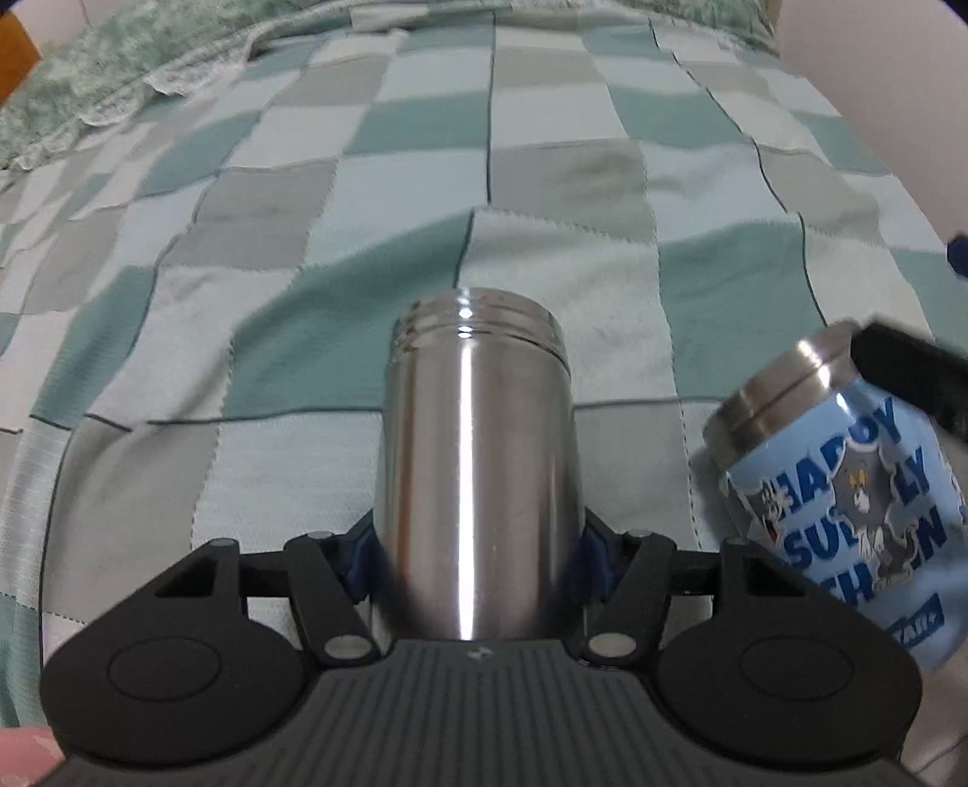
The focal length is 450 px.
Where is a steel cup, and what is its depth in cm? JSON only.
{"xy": [477, 484], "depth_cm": 10.6}
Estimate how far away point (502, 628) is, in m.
0.09
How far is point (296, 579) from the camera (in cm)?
7.8
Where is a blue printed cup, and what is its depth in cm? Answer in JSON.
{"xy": [847, 502], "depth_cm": 8.9}
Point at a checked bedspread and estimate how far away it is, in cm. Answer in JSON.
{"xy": [544, 181], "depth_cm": 23.4}
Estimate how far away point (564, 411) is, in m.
0.12
